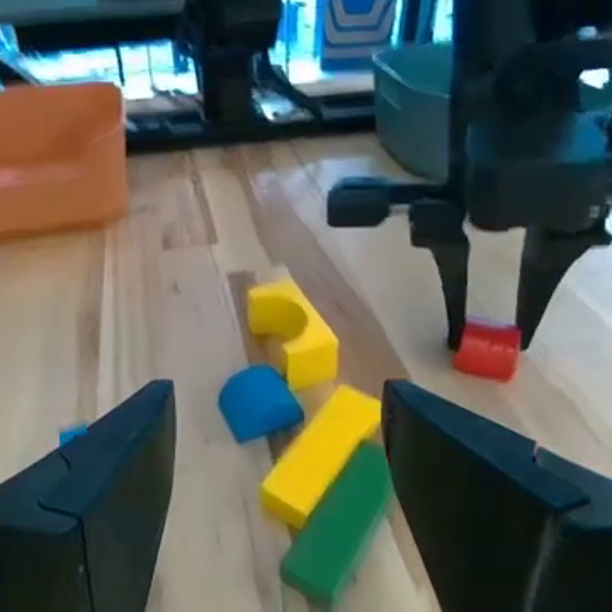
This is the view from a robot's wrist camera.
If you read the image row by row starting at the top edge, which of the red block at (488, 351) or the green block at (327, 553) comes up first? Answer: The red block
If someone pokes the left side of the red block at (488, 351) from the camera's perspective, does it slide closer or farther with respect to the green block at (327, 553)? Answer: Farther
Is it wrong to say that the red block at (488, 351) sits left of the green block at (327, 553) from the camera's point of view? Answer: Yes
